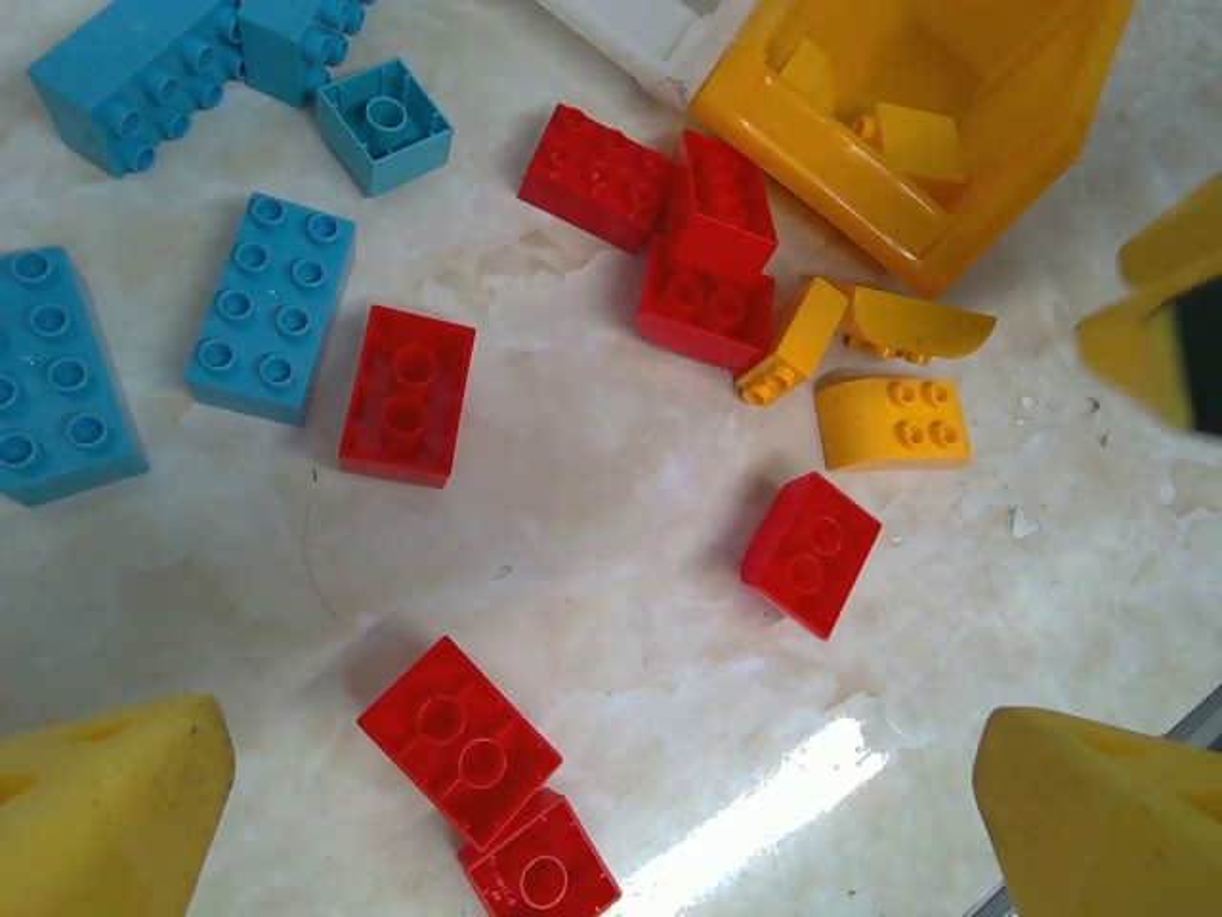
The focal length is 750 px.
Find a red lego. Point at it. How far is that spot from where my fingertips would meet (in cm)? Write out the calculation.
Where the fingertips would meet: pixel (604, 739), depth ≈ 9.4 cm
Red lego: pixel (808, 553), depth ≈ 24.9 cm
Ahead = object depth − fingertip depth = 24.9 − 9.4 = 15.5 cm
Right of the fingertips ≈ 6.9 cm
Down from the fingertips ≈ -0.5 cm
Distance = √(ahead² + right² + down²) = √(15.5² + 6.9² + (-0.5)²) = 17.0 cm
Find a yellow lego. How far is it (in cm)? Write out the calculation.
Location: (875, 421)
Opposite edges: (820, 424), (963, 421)
Apparent size = √((963 − 820)² + (424 − 421)²) = 143 px
Actual size ≈ 5.6 cm
Depth = focal length × actual size ÷ apparent size = 750 × 5.6 ÷ 143 = 29.4 cm
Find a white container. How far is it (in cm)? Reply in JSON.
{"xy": [669, 42], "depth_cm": 26.9}
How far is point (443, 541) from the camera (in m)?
0.23
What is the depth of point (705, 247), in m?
0.25
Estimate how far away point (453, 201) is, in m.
0.27
